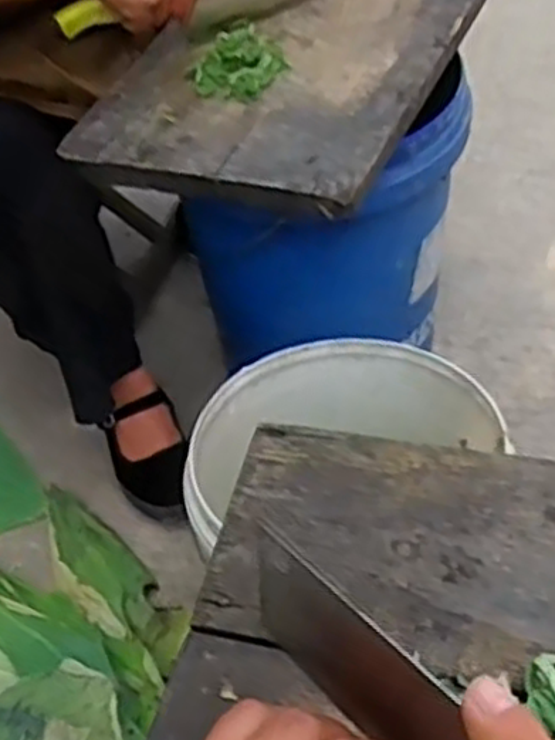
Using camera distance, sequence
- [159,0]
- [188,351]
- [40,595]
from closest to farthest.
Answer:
[159,0] < [40,595] < [188,351]

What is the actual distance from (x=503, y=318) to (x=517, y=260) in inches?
5.11

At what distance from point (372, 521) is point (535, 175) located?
45.00 inches

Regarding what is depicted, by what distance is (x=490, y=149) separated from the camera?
155.1 cm

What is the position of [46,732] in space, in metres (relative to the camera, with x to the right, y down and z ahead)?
(-0.211, 0.330, 0.825)

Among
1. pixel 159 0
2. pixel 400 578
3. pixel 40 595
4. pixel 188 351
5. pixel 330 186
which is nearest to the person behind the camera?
pixel 400 578

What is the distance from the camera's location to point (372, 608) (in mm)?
434

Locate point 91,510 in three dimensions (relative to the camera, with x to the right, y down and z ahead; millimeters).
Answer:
(-221, 167, 1093)

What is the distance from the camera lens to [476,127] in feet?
5.253

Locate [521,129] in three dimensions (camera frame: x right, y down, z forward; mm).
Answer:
(401, -393, 1588)

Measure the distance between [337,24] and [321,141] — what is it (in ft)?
0.651

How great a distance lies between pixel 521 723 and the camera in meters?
0.271

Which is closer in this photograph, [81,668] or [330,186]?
[330,186]

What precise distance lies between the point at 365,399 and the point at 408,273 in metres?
0.201

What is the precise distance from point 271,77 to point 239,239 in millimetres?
154

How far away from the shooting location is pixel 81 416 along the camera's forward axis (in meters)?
0.940

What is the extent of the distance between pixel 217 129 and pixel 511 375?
1.741 ft

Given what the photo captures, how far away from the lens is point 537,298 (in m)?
1.302

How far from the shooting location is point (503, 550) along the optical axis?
0.451m

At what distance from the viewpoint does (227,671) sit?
1.373ft

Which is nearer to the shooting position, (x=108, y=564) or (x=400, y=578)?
(x=400, y=578)

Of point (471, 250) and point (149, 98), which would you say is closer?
point (149, 98)

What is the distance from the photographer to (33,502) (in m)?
1.133
